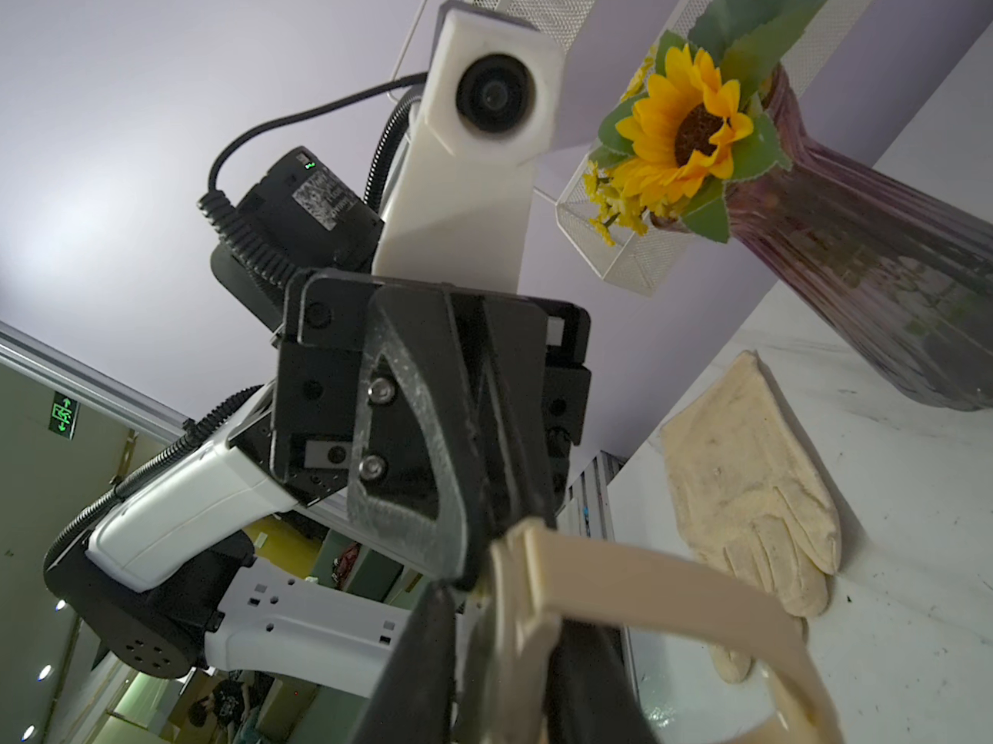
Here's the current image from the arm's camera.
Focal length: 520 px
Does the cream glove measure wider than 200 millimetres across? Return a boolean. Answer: False
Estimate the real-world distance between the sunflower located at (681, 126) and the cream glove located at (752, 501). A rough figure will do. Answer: 293 millimetres
